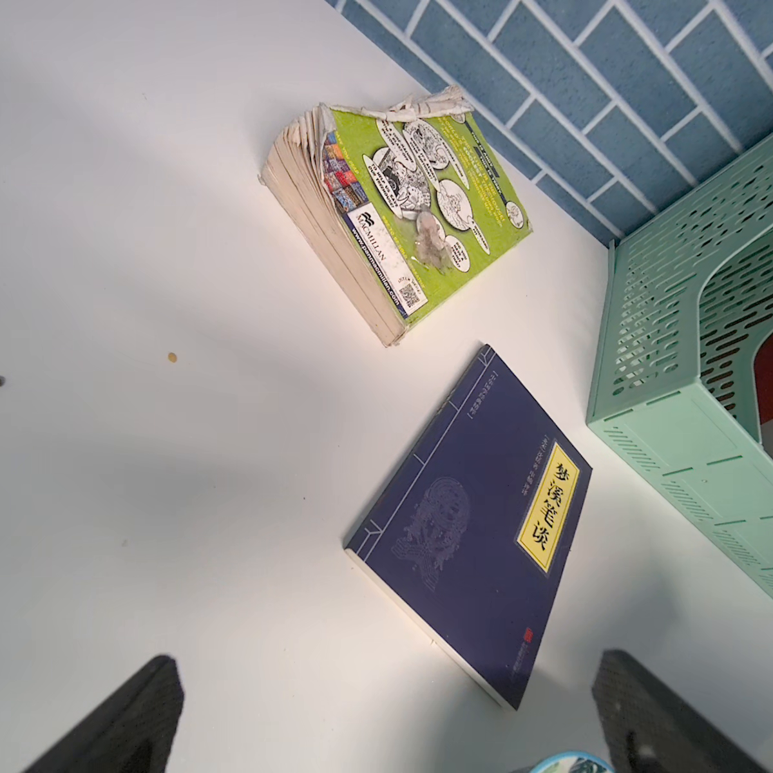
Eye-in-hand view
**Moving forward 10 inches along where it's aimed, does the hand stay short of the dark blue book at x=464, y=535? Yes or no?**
No.

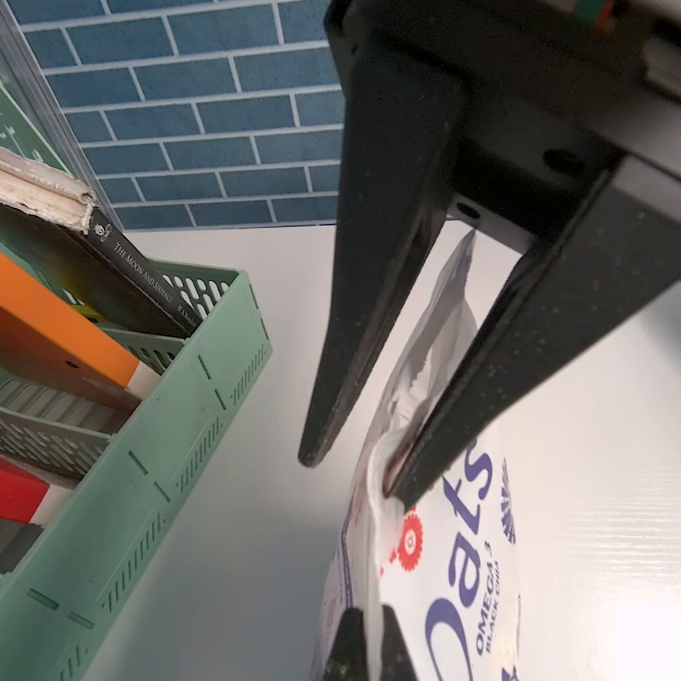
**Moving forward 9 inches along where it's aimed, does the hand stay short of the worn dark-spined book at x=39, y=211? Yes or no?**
No.

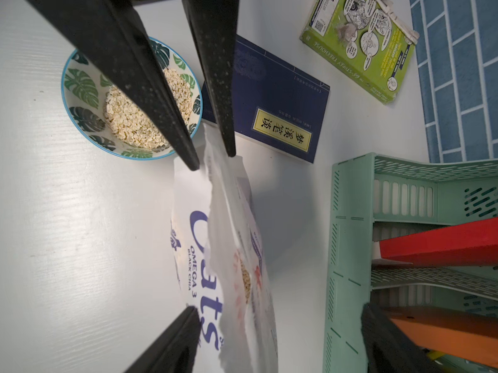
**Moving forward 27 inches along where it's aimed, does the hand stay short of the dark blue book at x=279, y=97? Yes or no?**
No.

